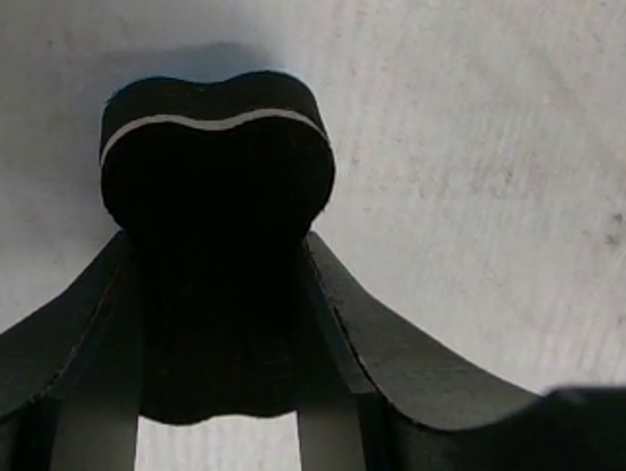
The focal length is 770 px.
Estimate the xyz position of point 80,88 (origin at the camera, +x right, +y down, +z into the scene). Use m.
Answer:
(-0.044, -0.028, 0.138)

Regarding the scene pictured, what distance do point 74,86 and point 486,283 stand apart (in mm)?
110

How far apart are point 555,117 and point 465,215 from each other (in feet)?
0.096

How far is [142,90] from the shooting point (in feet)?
0.433

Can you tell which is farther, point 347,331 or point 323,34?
point 323,34

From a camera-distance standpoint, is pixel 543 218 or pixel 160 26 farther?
pixel 543 218

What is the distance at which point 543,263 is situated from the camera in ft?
0.641

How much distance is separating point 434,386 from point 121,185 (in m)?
0.068

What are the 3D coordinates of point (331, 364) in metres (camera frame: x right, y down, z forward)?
(0.002, 0.014, 0.087)

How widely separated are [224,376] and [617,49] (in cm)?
10.9

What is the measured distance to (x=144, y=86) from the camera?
0.134 metres

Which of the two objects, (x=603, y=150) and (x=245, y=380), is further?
(x=603, y=150)

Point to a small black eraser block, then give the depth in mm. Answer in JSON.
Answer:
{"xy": [216, 160], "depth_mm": 126}

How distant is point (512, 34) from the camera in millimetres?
160

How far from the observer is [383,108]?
6.30 inches

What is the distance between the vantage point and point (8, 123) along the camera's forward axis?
13.8 cm

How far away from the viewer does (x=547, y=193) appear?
0.185 m

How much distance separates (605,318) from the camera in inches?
8.32
